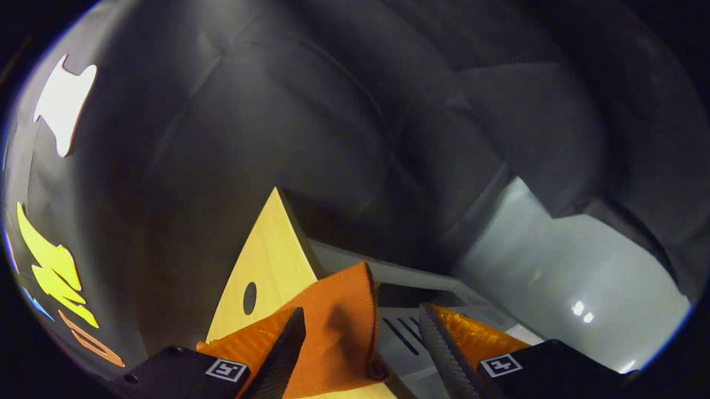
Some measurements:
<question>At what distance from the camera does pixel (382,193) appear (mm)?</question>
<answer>Around 483 mm.</answer>
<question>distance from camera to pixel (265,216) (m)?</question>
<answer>The camera is 0.371 m from pixel (265,216).</answer>
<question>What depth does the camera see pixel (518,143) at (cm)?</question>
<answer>Its depth is about 45.5 cm.</answer>
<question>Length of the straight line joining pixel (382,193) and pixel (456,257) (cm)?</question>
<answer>Somewhere around 42.9 cm.</answer>
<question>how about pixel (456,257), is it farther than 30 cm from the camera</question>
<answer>Yes</answer>
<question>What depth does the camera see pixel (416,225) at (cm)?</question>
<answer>Around 56.7 cm.</answer>
